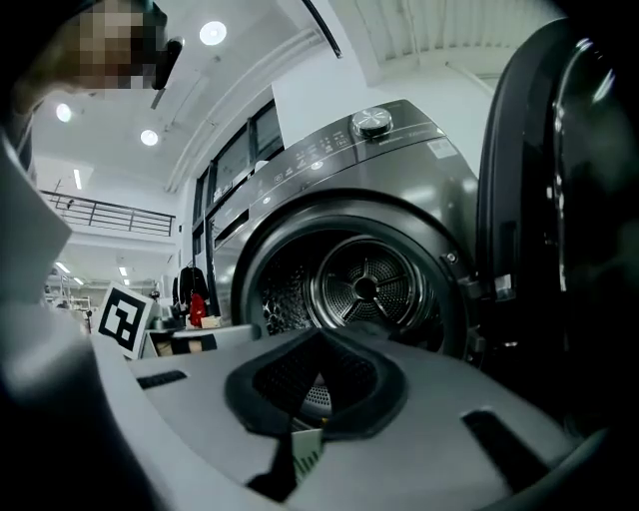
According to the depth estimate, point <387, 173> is 19cm from the camera.
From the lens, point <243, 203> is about 32cm away.
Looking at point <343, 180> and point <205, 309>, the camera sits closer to point <343, 180>.
